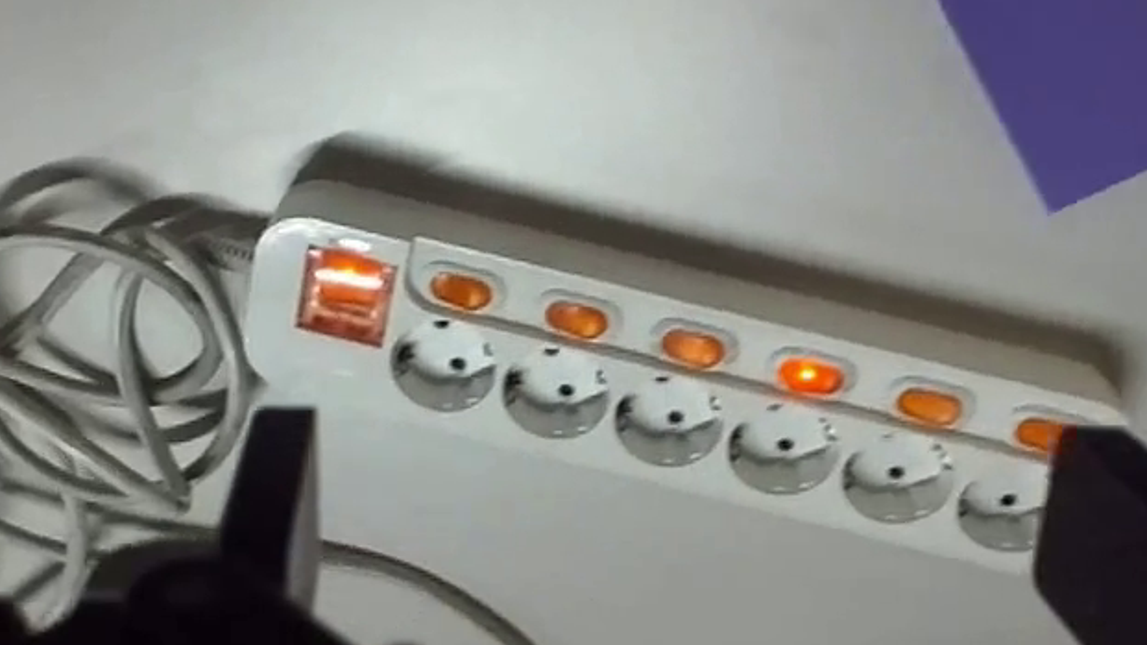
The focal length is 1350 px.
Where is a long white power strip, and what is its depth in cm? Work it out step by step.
Position in the image: (824, 411)
Endpoints: (655, 483), (704, 272)
Apparent size = √((704 - 655)² + (483 - 272)²) = 217 px
Physical size ≈ 8.1 cm
Distance from the camera = focal length · physical size / apparent size = 1350 · 8.1 / 217 = 50.4 cm
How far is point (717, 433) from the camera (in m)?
0.497
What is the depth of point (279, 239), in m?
0.479
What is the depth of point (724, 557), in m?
0.565
